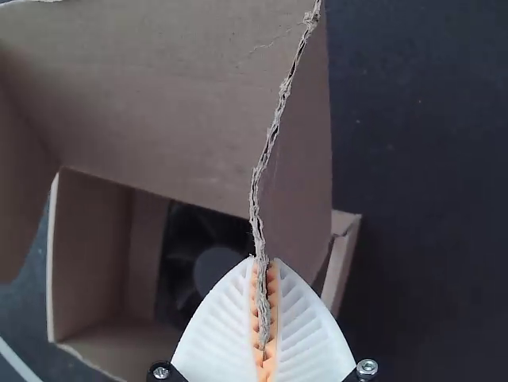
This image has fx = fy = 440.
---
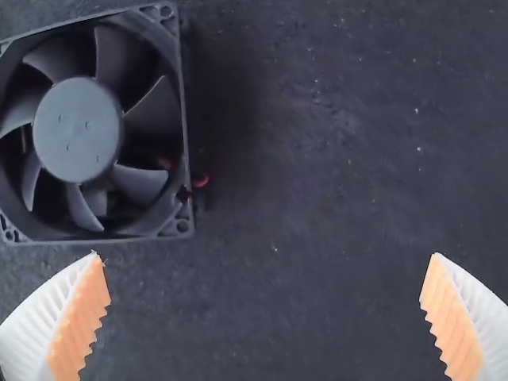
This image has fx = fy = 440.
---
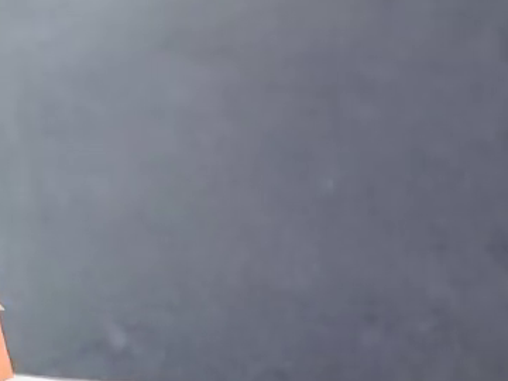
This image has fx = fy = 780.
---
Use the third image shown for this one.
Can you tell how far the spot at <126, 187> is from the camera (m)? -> about 0.605 meters
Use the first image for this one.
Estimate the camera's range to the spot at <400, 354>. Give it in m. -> about 0.272 meters
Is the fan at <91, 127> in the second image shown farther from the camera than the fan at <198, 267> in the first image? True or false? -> false
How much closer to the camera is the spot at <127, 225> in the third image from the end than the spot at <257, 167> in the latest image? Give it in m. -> 0.274 meters
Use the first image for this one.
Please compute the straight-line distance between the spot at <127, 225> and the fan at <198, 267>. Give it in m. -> about 0.082 meters
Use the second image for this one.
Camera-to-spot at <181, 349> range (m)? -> about 0.217 meters
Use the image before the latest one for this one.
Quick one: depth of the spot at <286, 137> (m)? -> about 0.191 meters
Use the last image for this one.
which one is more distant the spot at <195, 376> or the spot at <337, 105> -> the spot at <337, 105>
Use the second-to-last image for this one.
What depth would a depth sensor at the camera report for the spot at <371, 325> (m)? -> about 0.214 meters
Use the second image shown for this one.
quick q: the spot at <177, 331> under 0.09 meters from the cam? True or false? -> false
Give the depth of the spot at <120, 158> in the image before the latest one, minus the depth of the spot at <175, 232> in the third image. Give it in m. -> -0.404 meters
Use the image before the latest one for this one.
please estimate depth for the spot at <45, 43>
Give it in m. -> about 0.150 meters
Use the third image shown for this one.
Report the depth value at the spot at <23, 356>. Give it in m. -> about 0.511 meters
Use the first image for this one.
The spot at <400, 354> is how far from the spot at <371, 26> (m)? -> about 0.224 meters
